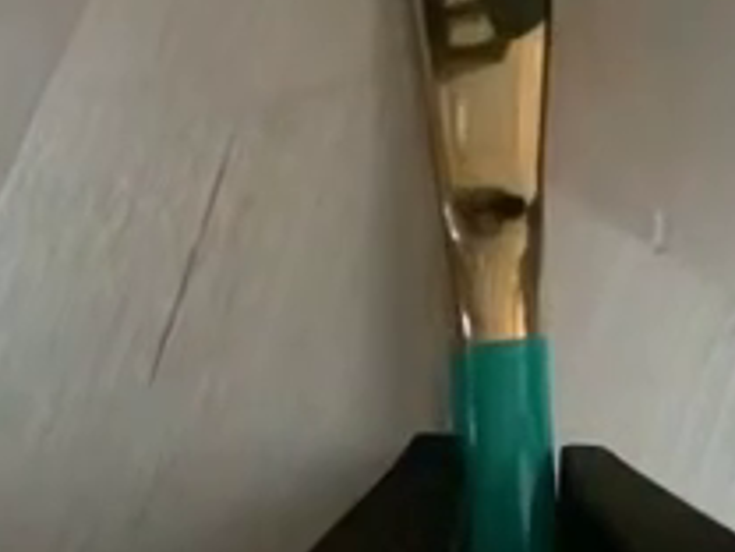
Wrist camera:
The depth of the point at (x=26, y=433) is 9 centimeters.
From the viewpoint of this photo, the point at (x=376, y=79) is 12 centimeters away.
The estimated depth of the point at (x=503, y=532) from the camera is 10 centimeters.
The scene depth at the point at (x=390, y=207) is 11 centimeters.
